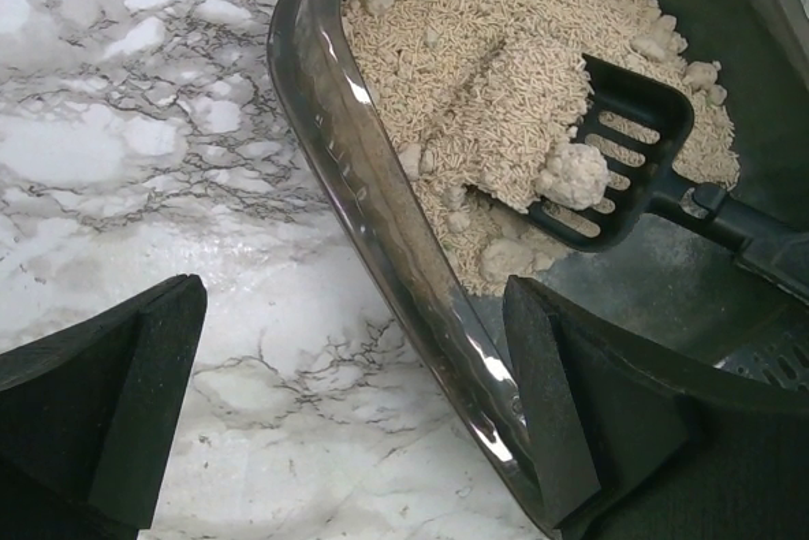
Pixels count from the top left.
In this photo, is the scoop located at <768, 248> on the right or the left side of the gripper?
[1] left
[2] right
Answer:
[2]
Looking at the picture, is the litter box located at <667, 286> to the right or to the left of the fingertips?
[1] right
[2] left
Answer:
[1]
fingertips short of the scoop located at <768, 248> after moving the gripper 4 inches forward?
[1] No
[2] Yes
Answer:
[1]
